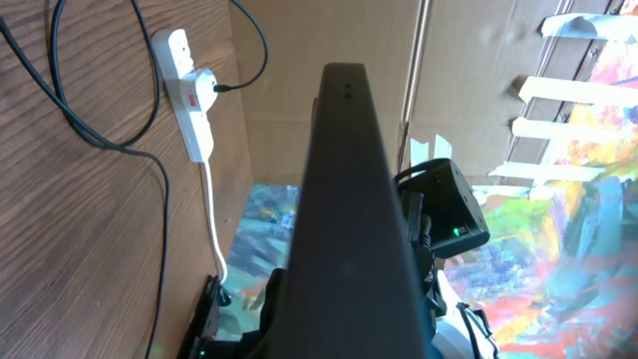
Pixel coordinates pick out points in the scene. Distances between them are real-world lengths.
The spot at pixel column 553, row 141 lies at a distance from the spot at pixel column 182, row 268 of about 98.6 centimeters.
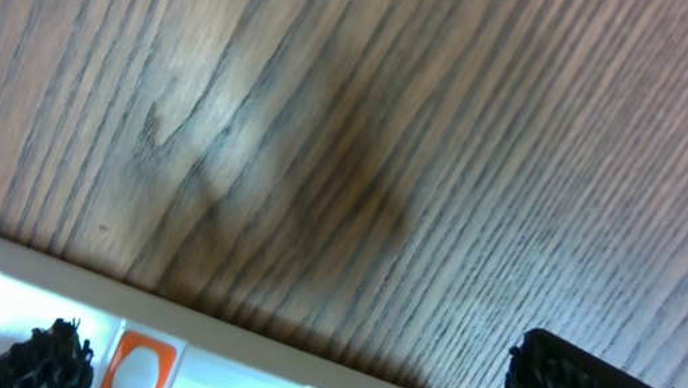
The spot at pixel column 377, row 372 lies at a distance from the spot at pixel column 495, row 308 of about 4.3 centimeters.
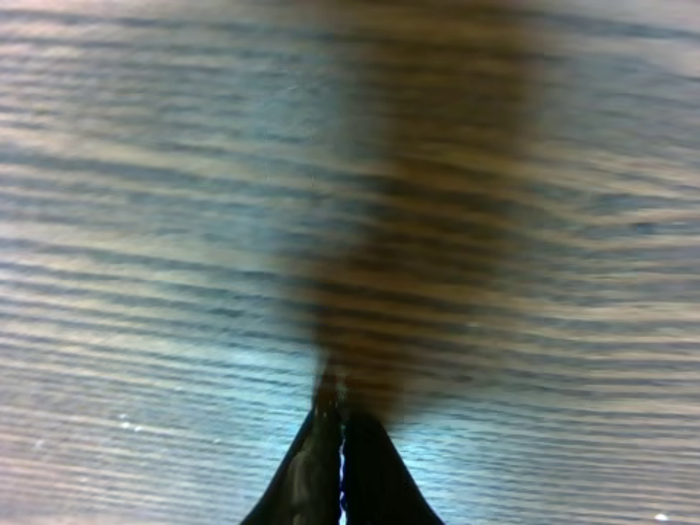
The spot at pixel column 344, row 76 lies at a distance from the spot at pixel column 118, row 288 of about 5.6 centimeters.
